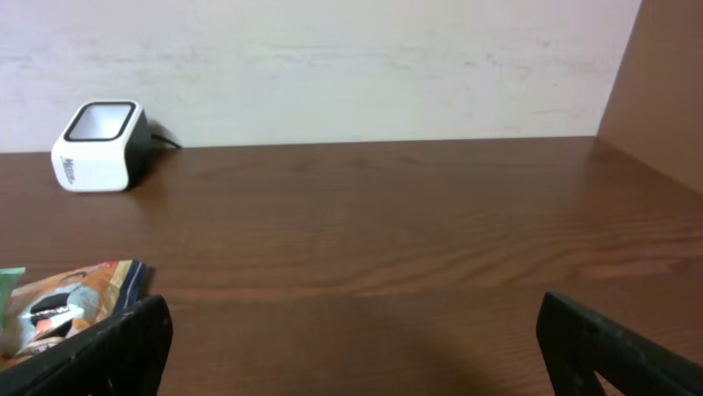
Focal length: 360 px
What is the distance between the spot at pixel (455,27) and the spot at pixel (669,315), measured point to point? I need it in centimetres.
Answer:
44.2cm.
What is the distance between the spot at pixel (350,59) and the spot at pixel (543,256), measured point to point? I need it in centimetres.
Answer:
37.8cm.
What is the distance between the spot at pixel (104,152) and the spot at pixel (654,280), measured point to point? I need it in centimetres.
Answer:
61.9cm.
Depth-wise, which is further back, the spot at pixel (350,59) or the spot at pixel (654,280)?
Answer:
The spot at pixel (350,59).
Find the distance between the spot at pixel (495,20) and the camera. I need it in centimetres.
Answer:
54.1cm.
